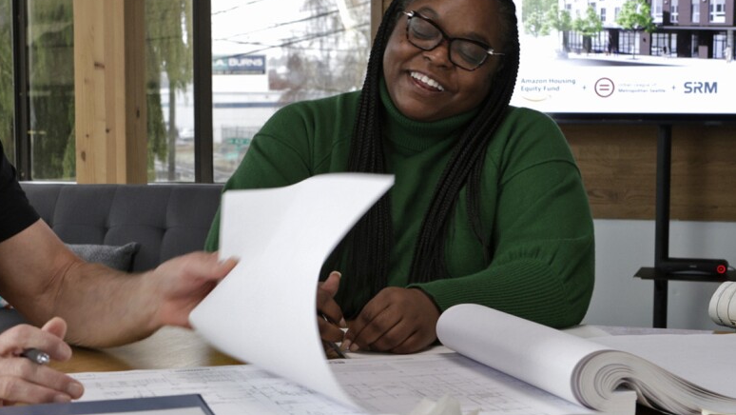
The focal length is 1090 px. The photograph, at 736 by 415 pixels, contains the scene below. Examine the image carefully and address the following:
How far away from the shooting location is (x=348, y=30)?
165 inches

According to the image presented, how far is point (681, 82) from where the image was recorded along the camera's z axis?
11.5 feet

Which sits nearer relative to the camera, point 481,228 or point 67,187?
point 481,228

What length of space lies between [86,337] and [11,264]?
0.95ft

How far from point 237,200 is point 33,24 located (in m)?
3.68

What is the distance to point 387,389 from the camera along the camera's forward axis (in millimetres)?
1047

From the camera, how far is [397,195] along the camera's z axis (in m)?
1.79

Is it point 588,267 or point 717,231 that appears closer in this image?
point 588,267

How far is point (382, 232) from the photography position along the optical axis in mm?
1736

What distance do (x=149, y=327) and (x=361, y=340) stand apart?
10.0 inches

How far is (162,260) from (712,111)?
69.4 inches

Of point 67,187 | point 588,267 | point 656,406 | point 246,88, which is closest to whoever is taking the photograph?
point 656,406

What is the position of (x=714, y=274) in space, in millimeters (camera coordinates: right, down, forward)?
(1023, 199, 3344)

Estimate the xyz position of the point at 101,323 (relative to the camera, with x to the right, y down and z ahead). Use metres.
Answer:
(-0.33, 0.14, 1.33)

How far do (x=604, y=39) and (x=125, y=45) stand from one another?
1637 millimetres

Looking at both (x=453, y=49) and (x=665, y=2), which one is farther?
(x=665, y=2)

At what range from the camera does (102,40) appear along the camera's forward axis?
12.6ft

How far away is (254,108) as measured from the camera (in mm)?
4281

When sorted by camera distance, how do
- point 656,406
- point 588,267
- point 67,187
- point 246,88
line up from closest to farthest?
point 656,406 → point 588,267 → point 67,187 → point 246,88

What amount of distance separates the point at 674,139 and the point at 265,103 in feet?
5.00

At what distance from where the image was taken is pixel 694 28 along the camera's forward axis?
349 cm

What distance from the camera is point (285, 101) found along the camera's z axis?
4270 mm

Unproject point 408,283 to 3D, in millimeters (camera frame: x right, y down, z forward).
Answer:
(63, 119, 1722)
